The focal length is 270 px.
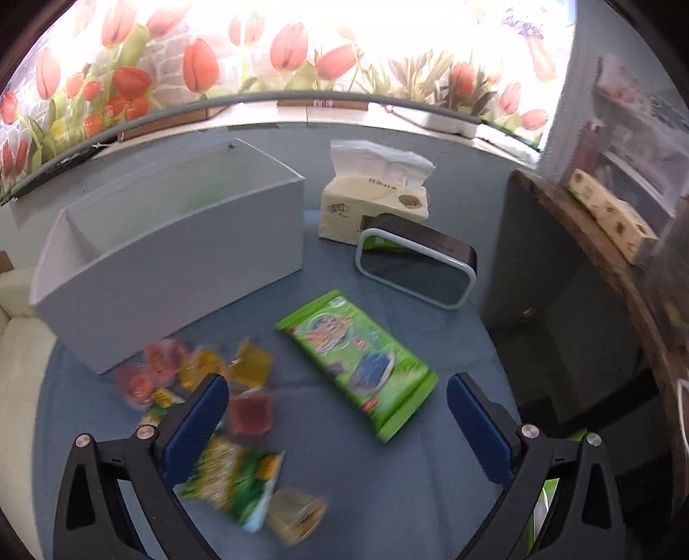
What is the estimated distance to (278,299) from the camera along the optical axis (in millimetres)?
287

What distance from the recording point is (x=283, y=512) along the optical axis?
0.14 m

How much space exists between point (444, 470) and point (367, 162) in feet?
1.11

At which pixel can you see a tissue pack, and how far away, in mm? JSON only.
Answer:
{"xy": [375, 203], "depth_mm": 303}

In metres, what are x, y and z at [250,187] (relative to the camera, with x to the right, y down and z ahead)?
(-0.127, -0.158, 0.341)

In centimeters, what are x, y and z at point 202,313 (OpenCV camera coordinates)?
(-14.6, 1.7, 25.6)

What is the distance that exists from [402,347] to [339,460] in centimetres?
11.5

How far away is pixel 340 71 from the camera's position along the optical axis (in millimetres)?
317

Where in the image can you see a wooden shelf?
(603, 241)

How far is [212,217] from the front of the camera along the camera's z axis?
19.6cm

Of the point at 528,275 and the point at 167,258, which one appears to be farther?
the point at 528,275

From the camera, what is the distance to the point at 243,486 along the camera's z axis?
147 millimetres

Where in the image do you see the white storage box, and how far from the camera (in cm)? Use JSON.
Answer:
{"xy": [172, 259], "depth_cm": 19.2}

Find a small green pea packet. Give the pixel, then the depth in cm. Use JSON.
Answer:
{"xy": [233, 478], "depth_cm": 14.6}

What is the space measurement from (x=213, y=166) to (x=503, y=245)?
2.425 ft

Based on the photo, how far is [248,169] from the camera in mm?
327

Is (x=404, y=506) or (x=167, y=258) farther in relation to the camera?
(x=167, y=258)

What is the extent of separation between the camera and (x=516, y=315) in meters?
0.99

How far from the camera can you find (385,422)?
0.641 feet

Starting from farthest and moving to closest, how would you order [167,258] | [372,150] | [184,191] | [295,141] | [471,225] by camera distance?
[471,225]
[295,141]
[184,191]
[372,150]
[167,258]

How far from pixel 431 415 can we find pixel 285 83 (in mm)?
496

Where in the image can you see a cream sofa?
[17,353]
